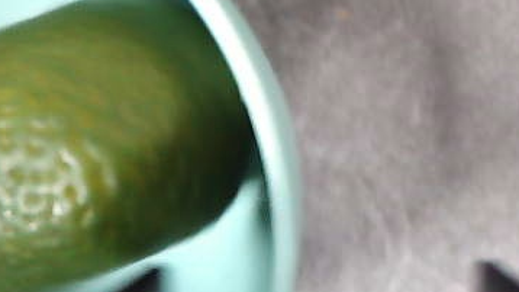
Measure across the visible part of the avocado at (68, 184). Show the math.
Real size ≈ 4.3 cm
Edge pixels: (10, 26), (101, 273)
Apparent size = √((101 − 10)² + (273 − 26)²) = 263 px
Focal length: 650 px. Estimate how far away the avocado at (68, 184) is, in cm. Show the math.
Depth = focal length × real size / apparent size = 650 × 4.3 / 263 = 10.6 cm
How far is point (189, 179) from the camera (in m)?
0.11
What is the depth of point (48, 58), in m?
0.10
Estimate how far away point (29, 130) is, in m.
0.10
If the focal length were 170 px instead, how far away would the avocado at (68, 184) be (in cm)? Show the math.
Depth = focal length × real size / apparent size = 170 × 4.3 / 263 = 2.8 cm
